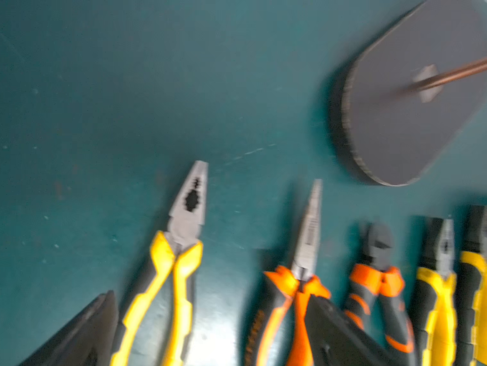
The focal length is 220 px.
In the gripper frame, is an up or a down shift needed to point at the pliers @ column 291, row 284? Down
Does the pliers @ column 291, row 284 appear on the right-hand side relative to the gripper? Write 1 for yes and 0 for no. 1
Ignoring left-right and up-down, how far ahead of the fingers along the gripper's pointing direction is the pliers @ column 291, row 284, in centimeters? Approx. 5.3 cm
